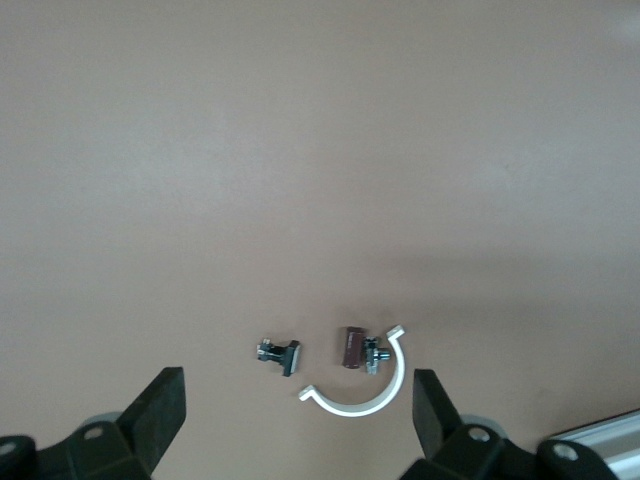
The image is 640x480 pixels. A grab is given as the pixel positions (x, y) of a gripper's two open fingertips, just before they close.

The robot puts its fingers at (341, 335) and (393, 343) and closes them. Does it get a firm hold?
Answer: No

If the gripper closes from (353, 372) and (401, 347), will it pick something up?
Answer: No

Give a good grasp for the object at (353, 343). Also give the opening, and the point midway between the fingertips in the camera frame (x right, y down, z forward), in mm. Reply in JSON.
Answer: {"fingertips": [[357, 371], [372, 330]], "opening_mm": 73, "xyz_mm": [68, 174, 630]}

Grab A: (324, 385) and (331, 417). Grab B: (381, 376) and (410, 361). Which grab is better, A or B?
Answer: B

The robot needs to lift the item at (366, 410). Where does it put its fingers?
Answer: [[370, 385], [389, 409]]

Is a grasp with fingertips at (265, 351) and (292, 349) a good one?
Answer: No

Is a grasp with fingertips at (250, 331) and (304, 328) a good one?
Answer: No

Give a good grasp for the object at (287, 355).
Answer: [[285, 378], [288, 333]]

